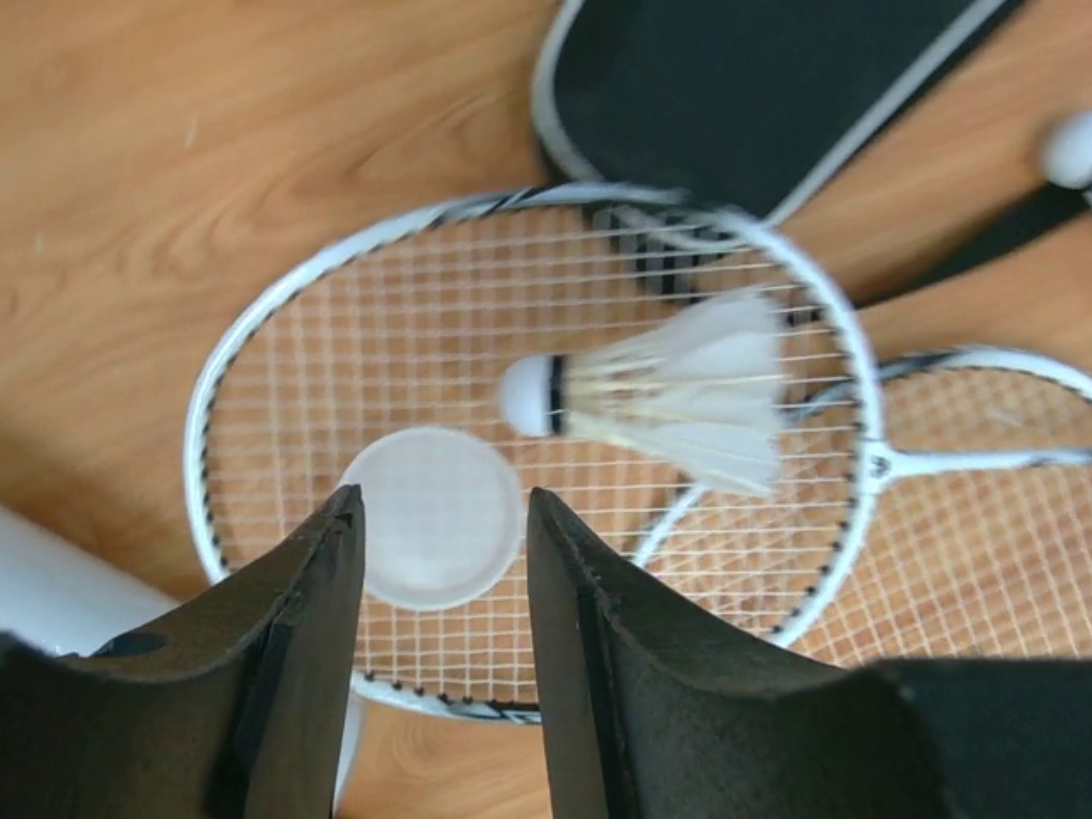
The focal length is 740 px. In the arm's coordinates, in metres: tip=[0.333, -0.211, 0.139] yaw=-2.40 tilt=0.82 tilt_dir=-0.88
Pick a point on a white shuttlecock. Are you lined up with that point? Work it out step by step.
White shuttlecock: pixel (662, 389)
Spot straight below the gripper: (427, 440)
Gap right in the picture ~ 0.065 m
Gap up in the picture ~ 0.022 m
Picture right, in the arm's axes = (cos(yaw), sin(yaw)) = (cos(-2.40), sin(-2.40)) = (-0.737, -0.675)
Picture up, in the arm's axes = (-sin(yaw), cos(yaw)) = (0.675, -0.737)
Move = gap right * picture right + gap up * picture up = 0.065 * (-0.737, -0.675) + 0.022 * (0.675, -0.737) = (-0.033, -0.060) m
Target = tip + move = (0.333, -0.211) + (-0.033, -0.060) = (0.300, -0.271) m
Distance to move = sqrt((-0.033)**2 + (-0.060)**2) = 0.068 m
Lined up (within 0.02 m)? 0.068 >= 0.02, so no
